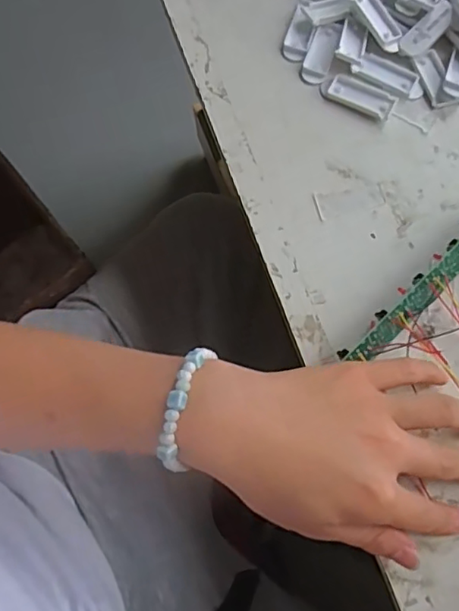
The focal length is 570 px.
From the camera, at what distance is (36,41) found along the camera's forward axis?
1737 mm

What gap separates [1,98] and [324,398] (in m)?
1.900

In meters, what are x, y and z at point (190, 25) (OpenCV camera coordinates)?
(-0.031, -0.225, 0.444)

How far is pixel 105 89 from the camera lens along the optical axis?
1.845 meters

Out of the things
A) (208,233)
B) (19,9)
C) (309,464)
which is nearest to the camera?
(309,464)

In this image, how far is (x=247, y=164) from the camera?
1.334 ft

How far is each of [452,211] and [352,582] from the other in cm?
62.1

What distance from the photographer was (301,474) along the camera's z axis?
28.1 centimetres

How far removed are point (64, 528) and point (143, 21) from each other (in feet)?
5.196

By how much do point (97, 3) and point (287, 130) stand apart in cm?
151.5

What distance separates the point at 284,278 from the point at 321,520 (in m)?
0.153

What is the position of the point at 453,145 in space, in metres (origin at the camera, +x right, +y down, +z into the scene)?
(0.166, -0.119, 0.399)

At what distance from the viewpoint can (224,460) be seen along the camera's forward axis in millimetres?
289

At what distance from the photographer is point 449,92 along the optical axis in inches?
15.81

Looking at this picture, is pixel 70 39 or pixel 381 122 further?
pixel 70 39

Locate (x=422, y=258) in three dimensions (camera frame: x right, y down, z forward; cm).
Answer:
(13.1, -3.2, 37.5)

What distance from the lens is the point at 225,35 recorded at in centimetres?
44.1

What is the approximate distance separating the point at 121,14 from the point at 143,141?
1.311 ft

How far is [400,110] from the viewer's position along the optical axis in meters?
0.406

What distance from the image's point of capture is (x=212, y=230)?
62.9 cm

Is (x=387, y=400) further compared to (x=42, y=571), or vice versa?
(x=42, y=571)

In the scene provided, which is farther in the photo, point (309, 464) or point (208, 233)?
point (208, 233)

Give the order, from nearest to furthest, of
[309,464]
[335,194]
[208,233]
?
[309,464] < [335,194] < [208,233]
